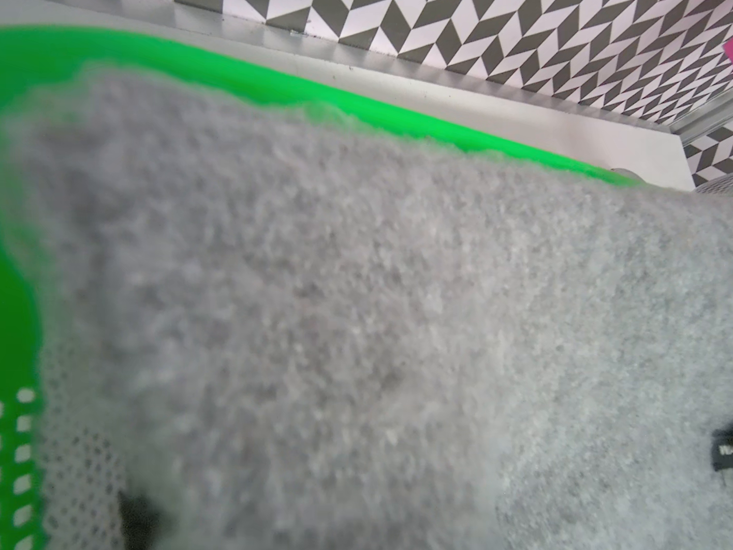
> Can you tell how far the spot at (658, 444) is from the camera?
About 5.6 in
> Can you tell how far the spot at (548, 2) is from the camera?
About 11.2 in
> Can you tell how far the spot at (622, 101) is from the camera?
About 18.2 in
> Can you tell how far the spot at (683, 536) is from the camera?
About 5.7 in
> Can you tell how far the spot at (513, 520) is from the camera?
About 4.3 in
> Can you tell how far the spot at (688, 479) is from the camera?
About 5.8 in
